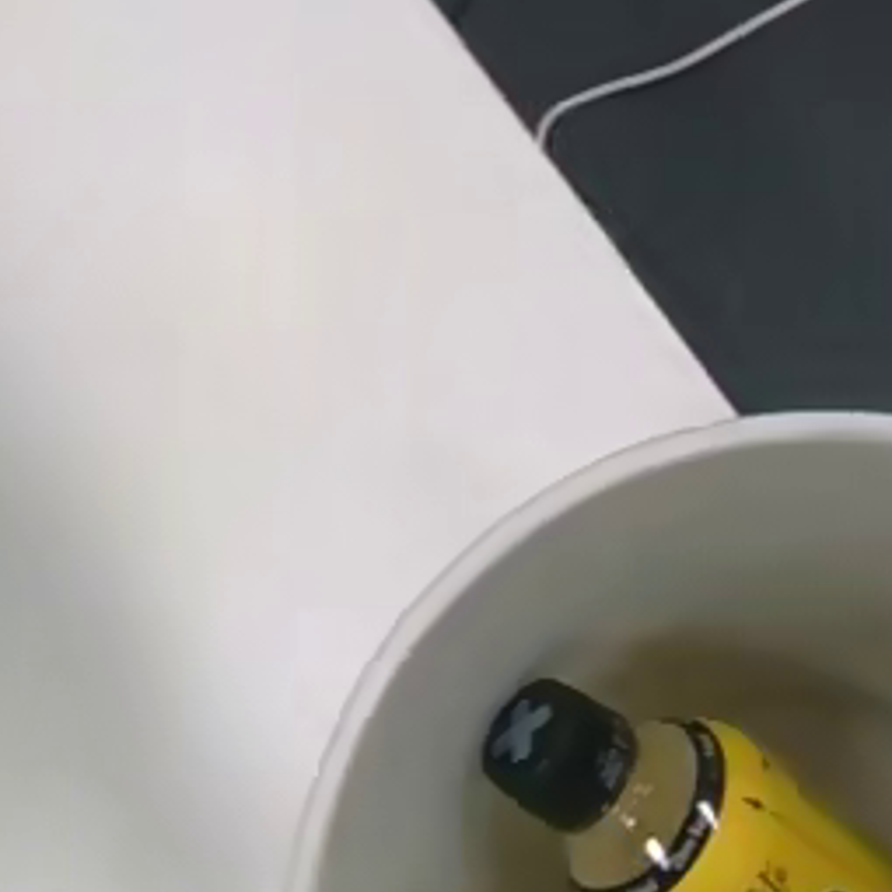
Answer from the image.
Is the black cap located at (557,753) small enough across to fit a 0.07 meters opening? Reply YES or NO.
YES.
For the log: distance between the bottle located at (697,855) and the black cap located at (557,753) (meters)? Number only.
0.042
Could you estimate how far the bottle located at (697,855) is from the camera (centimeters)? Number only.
33.1
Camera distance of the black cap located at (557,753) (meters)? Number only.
0.327
